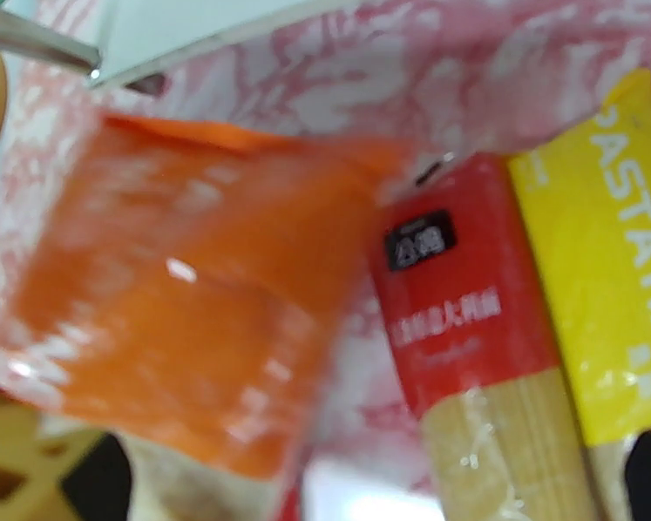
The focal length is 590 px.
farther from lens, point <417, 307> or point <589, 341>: Point <417, 307>.
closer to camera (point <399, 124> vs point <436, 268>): Point <436, 268>.
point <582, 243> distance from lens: 0.23 meters.
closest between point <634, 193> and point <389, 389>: Point <634, 193>.
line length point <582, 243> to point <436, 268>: 0.07 meters.
